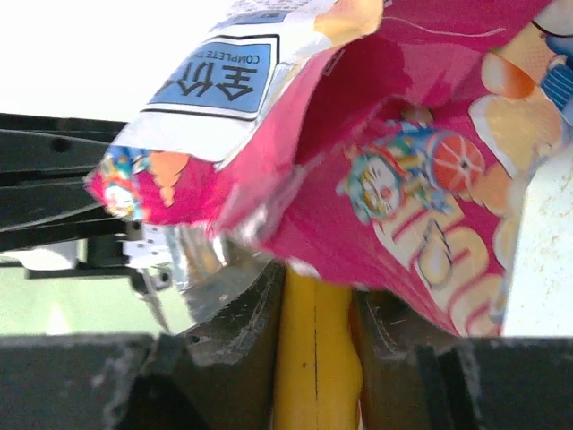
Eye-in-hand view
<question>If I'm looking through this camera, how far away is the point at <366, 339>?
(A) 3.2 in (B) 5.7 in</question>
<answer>(A) 3.2 in</answer>
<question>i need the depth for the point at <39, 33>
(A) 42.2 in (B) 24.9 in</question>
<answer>(B) 24.9 in</answer>
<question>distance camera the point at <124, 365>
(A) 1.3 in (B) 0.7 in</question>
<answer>(A) 1.3 in</answer>
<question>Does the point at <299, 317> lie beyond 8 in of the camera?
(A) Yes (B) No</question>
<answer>(B) No</answer>
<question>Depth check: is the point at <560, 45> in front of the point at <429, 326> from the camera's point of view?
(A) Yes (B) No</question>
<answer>(B) No</answer>
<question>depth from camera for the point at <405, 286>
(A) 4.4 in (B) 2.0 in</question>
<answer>(A) 4.4 in</answer>
